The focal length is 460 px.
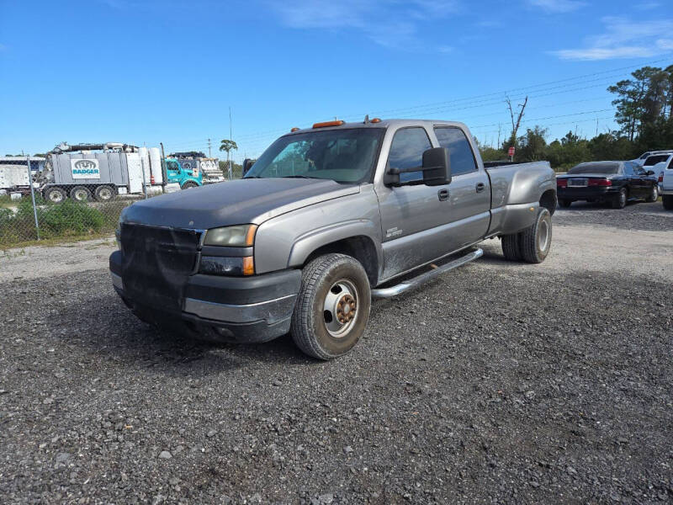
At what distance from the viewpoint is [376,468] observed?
2324 mm

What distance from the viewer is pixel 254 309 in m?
2.94

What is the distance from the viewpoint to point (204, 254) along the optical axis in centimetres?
300

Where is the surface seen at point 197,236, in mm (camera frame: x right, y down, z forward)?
(-925, -103, 3029)

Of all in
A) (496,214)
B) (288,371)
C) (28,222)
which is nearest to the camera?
(288,371)

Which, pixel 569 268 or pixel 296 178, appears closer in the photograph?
pixel 296 178

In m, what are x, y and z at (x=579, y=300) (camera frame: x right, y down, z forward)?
(2.61, 0.51, 4.90)

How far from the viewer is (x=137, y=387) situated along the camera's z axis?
10.4 feet

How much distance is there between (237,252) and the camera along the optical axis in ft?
9.59

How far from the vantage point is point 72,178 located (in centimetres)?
2434

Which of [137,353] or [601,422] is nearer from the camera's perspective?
[601,422]

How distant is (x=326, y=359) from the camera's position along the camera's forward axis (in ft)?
11.3

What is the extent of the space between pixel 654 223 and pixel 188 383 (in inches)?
450

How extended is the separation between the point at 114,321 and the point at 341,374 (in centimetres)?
251

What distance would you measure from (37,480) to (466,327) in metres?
3.33

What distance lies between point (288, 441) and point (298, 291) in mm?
995

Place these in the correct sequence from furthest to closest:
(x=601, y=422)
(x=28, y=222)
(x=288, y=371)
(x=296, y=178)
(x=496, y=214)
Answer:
(x=28, y=222)
(x=496, y=214)
(x=296, y=178)
(x=288, y=371)
(x=601, y=422)

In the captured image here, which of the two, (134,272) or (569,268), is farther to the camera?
(569,268)

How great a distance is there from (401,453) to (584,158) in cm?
6021

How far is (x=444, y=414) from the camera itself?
110 inches

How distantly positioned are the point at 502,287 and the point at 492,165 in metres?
2.27

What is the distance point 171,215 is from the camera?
10.6 feet

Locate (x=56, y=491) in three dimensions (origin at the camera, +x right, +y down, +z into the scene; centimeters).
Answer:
(-132, 113, 216)
